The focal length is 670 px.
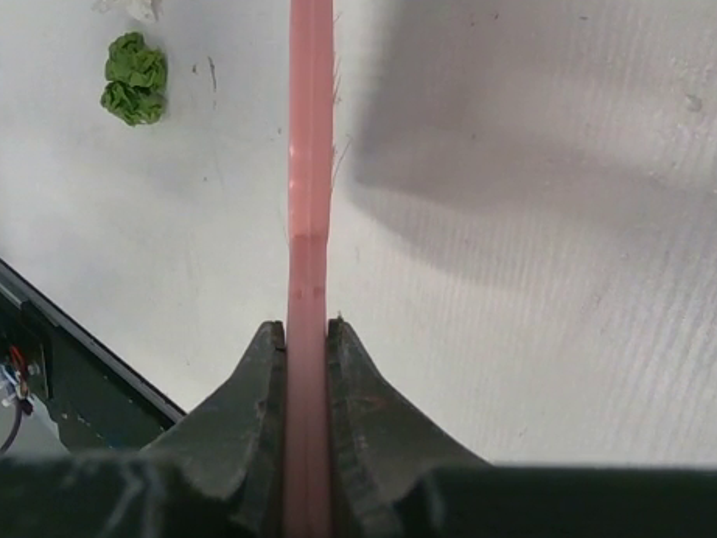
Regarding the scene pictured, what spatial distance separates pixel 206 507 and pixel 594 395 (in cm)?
22.7

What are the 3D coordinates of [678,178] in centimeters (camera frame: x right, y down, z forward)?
(9.7, -2.8, 20.9)

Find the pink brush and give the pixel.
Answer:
(308, 111)

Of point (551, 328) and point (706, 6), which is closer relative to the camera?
point (706, 6)

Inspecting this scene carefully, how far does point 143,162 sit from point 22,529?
1.349ft

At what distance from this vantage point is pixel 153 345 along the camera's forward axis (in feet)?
1.53

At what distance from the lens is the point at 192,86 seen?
36.1cm

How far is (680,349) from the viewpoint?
222mm

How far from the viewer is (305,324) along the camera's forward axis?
0.407 feet

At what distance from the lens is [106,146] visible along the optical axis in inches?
17.40

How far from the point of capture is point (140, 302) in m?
0.46

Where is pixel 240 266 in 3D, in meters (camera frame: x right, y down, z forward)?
(-0.067, -0.001, 0.373)

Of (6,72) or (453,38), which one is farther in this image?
(6,72)

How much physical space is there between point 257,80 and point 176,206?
4.44 inches

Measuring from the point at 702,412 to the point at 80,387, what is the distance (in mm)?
512

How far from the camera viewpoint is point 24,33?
19.20 inches

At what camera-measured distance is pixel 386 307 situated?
30.5cm

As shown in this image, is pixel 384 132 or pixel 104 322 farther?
pixel 104 322
